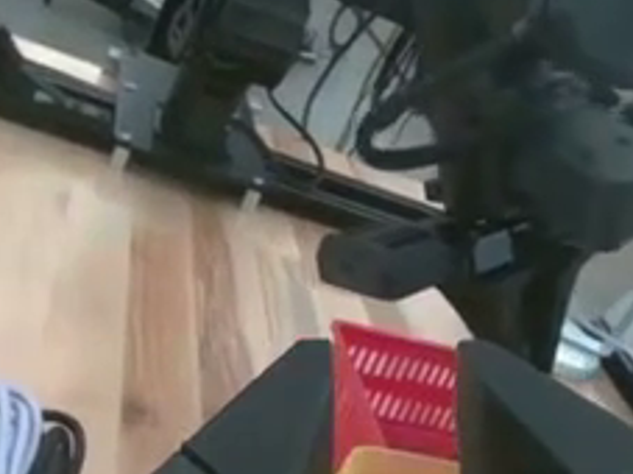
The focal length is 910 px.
A string stretched from the spot at pixel (143, 171) to the spot at pixel (249, 118) would measure 13 cm.
Of the spot at pixel (143, 171) and the spot at pixel (291, 453), the one sitting further away is the spot at pixel (143, 171).
Going straight from the spot at pixel (277, 132) to the spot at pixel (344, 163) covers 7 cm.
As for the spot at pixel (277, 132) and the spot at pixel (204, 372), the farther away is the spot at pixel (277, 132).
The spot at pixel (344, 163) sits deeper in the scene than the spot at pixel (486, 204), by 47 cm.
Along the camera's viewing axis, the spot at pixel (249, 118) is 78 cm out.
Going straight from the spot at pixel (204, 372) to the spot at pixel (291, 453) covers 44 cm.
